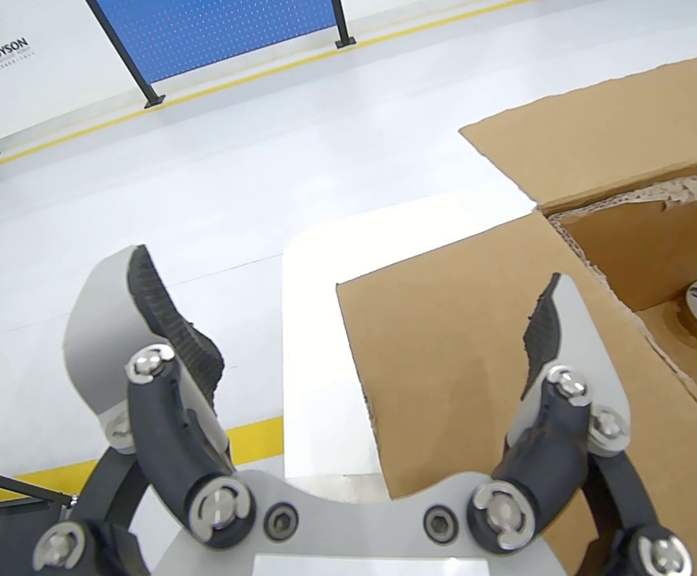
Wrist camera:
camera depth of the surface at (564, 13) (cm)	207
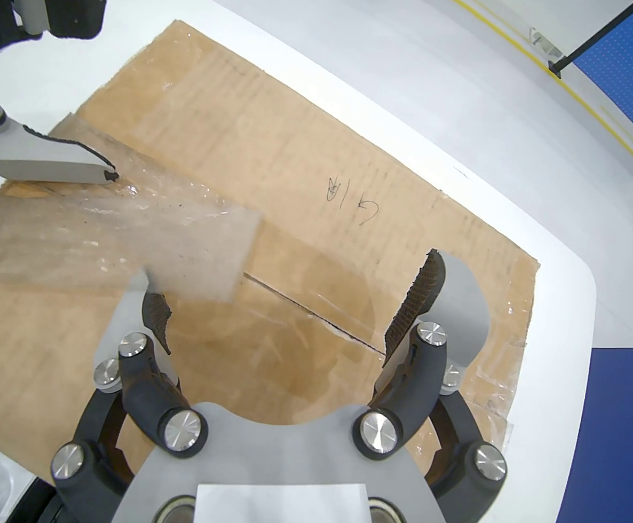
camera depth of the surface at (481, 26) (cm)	181
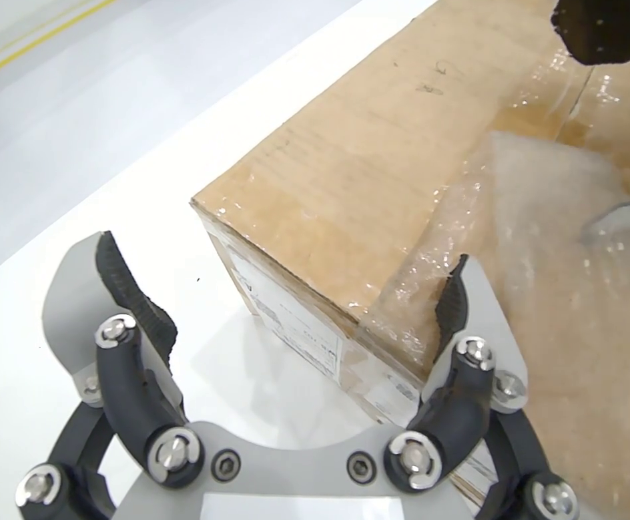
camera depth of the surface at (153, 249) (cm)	32
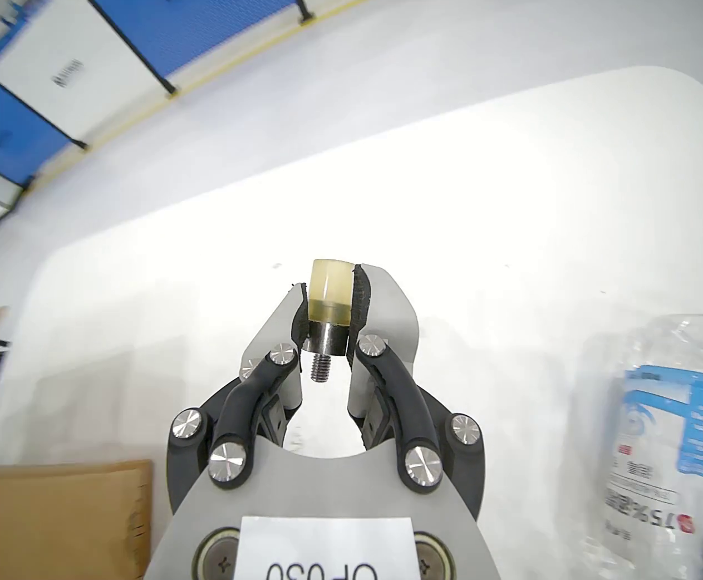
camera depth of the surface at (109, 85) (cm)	201
